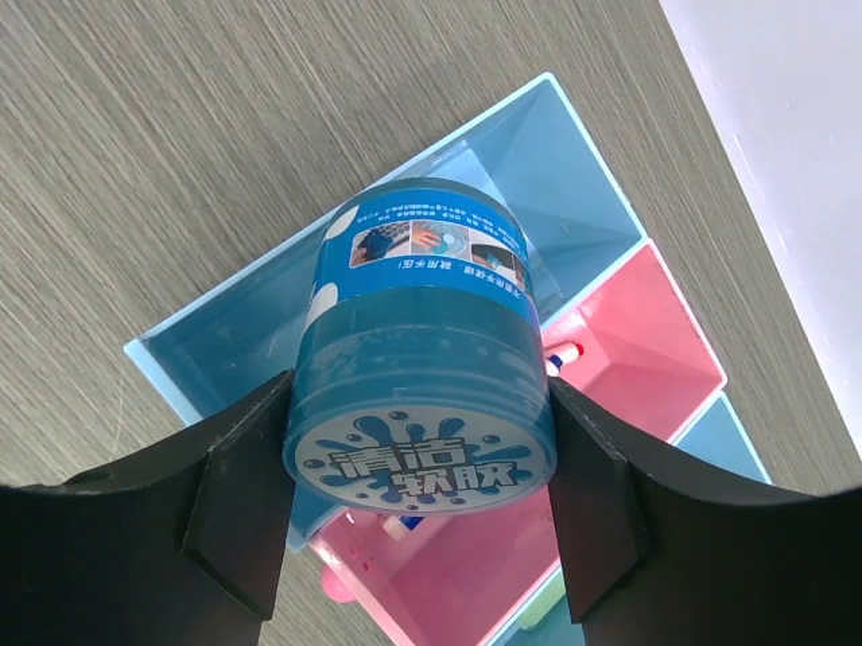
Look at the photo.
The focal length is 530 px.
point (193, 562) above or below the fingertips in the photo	below
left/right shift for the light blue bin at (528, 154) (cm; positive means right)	+4.3
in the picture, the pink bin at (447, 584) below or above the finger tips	below
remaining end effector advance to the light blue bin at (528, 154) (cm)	11.5
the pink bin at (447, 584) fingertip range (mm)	112
